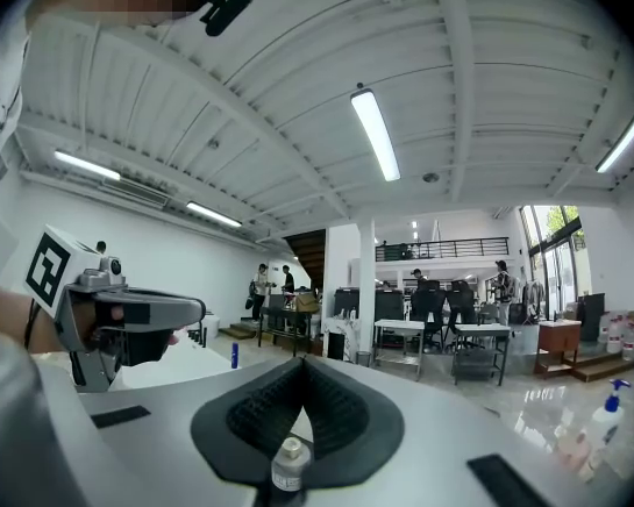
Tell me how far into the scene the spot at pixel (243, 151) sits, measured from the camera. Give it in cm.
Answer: 223.7cm
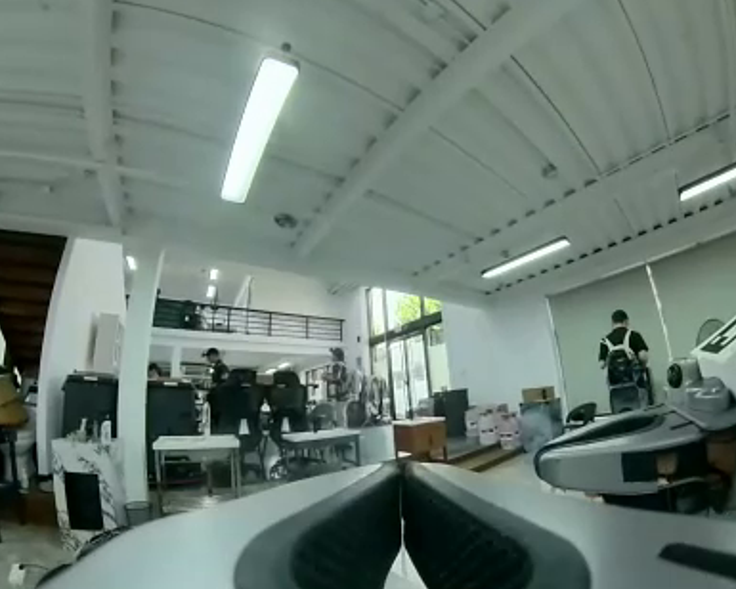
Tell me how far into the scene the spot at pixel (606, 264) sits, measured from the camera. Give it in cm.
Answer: 406.7cm
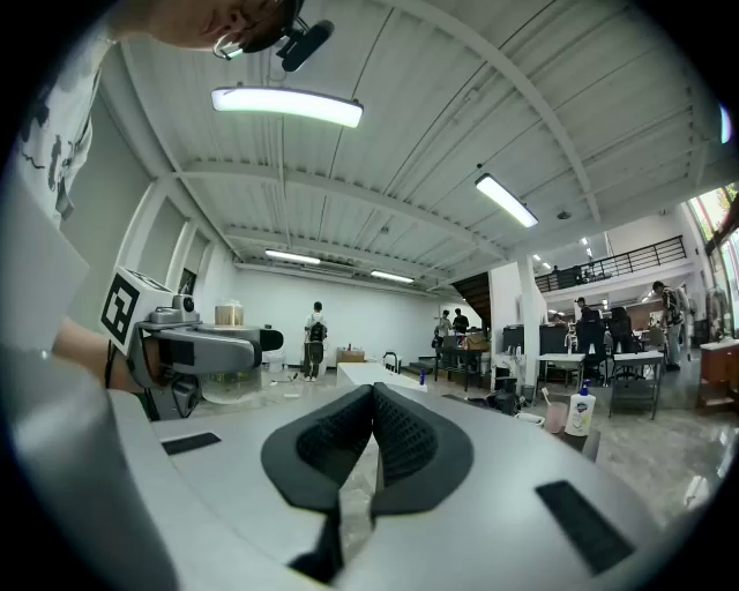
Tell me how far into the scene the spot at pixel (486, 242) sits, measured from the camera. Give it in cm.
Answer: 310.7cm
